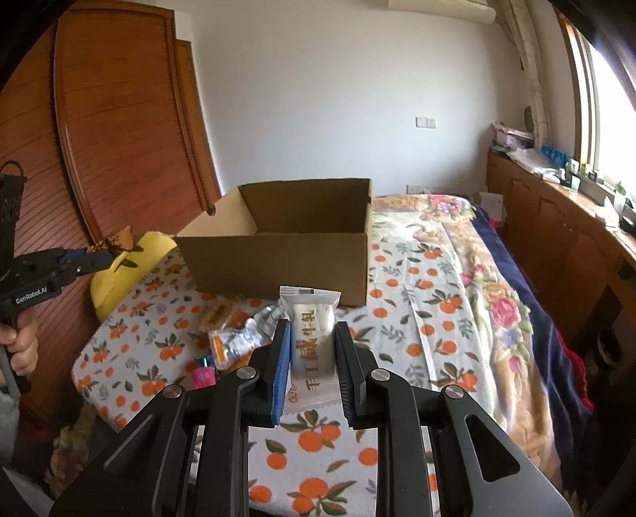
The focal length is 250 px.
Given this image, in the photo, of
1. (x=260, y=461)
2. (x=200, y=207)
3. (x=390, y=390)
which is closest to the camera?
(x=390, y=390)

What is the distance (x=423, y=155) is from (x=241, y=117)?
63.93 inches

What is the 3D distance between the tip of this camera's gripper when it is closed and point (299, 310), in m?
0.015

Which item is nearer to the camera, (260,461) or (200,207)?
(260,461)

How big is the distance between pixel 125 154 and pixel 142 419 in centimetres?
108.5

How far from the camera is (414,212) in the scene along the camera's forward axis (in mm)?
1160

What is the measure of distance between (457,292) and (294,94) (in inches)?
78.99

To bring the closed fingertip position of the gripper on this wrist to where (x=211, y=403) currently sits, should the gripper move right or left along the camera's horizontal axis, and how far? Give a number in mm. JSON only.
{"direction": "left", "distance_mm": 32}

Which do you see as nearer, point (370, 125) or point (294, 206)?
point (294, 206)

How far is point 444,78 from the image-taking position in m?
1.316

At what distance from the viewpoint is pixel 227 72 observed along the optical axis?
63.50 inches

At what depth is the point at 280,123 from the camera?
6.094ft

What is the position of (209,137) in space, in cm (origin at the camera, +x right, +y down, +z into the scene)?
(-99.5, -122.6, 200.8)

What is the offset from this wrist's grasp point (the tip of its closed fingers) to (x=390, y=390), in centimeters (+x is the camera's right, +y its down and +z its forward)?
(2.4, 0.4, -6.2)

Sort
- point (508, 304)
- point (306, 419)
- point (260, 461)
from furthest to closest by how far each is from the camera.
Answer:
point (508, 304) > point (306, 419) > point (260, 461)

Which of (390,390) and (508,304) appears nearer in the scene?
(390,390)

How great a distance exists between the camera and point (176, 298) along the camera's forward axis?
420 millimetres

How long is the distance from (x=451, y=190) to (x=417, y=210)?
105.6cm

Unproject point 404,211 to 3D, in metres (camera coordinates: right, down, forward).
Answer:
(0.478, -0.266, 1.182)

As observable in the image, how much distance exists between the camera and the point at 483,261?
0.755 metres

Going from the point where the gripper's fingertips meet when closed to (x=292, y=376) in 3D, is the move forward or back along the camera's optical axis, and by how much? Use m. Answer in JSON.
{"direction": "back", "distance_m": 0.018}

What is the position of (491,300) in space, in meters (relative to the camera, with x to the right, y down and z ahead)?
(0.569, 0.119, 0.617)

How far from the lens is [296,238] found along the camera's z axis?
0.303 meters

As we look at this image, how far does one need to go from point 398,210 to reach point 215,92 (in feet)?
6.404

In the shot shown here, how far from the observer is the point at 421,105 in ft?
4.968

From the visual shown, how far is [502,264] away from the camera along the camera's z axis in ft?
2.403

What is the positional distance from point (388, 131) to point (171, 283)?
1.922 metres
